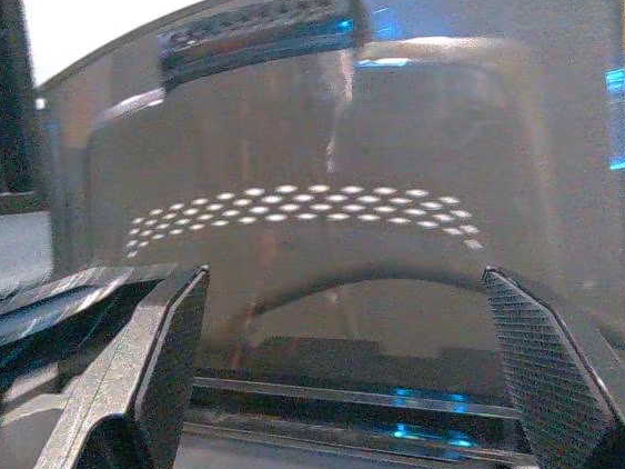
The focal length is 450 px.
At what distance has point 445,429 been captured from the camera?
11.46 inches

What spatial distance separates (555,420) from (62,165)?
0.390m

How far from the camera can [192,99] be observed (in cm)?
32.5

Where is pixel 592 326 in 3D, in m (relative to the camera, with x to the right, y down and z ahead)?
(0.050, 0.016, 0.082)

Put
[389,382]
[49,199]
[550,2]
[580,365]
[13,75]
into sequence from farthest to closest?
[13,75], [49,199], [389,382], [550,2], [580,365]

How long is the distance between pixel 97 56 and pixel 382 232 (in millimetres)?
265

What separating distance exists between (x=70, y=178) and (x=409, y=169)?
0.275 metres

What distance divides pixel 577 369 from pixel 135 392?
0.235ft

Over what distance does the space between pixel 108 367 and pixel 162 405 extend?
0.037 ft

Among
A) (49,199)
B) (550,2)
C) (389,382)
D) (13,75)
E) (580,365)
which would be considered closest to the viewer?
(580,365)

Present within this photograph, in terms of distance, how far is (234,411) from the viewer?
0.338 meters

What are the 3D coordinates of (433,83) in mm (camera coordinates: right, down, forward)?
(73, -91, 271)

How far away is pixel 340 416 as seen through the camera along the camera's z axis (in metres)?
0.313

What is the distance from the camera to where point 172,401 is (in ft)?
0.270

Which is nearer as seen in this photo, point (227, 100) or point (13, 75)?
point (227, 100)

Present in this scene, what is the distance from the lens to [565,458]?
8.0 cm

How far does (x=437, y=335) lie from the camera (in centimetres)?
29.1

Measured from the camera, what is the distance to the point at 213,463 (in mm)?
330

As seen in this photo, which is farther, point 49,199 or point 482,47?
point 49,199

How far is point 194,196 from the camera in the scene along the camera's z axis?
34.1cm

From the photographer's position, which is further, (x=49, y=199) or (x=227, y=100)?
(x=49, y=199)

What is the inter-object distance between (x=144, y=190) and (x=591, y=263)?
0.306 metres

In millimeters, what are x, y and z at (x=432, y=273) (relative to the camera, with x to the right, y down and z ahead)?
(75, 25, 286)
